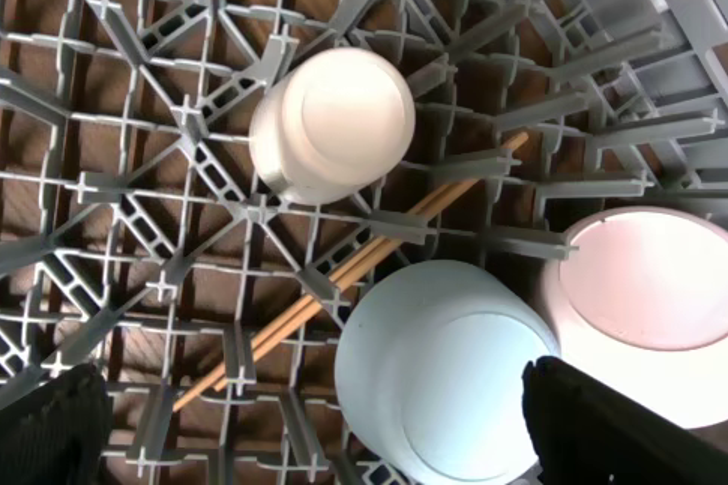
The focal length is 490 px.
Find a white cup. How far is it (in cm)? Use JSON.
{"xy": [332, 122], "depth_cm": 20.1}
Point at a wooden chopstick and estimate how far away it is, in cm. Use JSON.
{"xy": [380, 247], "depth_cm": 29.1}
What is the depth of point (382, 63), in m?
0.204
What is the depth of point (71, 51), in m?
0.271
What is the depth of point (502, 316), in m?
0.229
